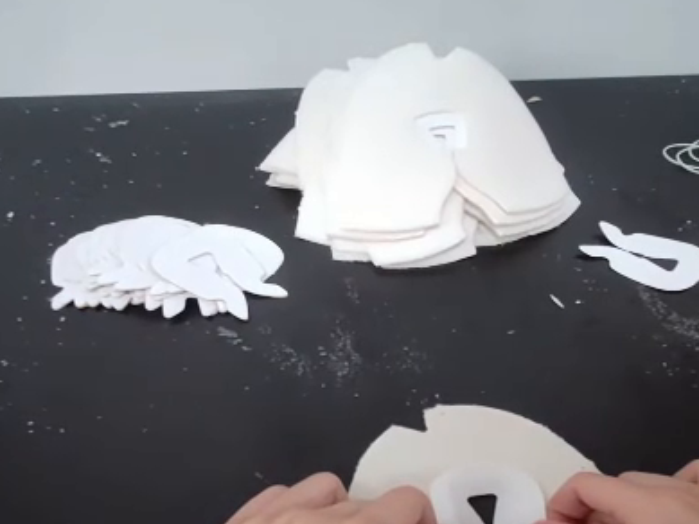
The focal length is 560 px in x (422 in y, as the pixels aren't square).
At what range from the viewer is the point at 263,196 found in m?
0.421

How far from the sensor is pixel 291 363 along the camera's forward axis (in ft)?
0.973

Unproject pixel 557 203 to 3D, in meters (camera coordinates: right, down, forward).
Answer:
(0.132, -0.046, 0.362)

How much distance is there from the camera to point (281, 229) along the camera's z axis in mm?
383

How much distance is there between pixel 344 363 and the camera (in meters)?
0.295

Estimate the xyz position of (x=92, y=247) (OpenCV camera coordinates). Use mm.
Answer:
(-152, -7, 361)

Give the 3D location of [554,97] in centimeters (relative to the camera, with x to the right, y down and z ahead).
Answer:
(17.6, -17.8, 51.3)

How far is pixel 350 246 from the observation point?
35.5 cm

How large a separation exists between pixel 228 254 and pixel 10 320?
0.133 metres

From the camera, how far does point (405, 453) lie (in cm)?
24.4

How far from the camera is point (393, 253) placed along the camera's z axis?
0.346 meters

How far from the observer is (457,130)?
0.354 m

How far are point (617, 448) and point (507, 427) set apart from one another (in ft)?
0.177

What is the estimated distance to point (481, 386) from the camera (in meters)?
0.275
